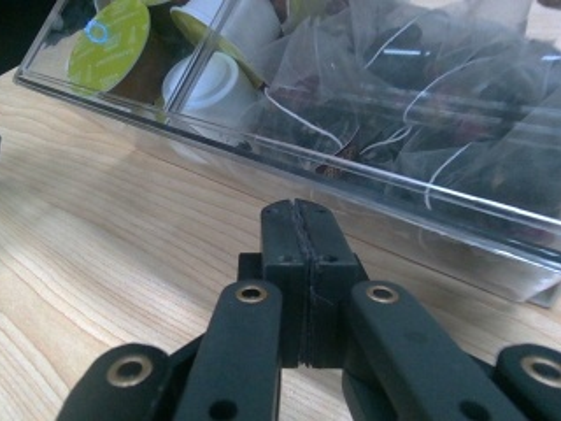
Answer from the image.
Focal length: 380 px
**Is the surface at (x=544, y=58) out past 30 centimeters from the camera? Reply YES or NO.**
NO

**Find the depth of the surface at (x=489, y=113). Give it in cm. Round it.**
12 centimeters

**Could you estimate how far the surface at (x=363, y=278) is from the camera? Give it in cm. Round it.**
8 centimeters

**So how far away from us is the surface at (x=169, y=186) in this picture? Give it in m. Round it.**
0.24 meters

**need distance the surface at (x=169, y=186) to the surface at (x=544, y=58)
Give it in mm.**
196 millimeters

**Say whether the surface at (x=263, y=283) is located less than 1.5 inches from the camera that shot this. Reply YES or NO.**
NO

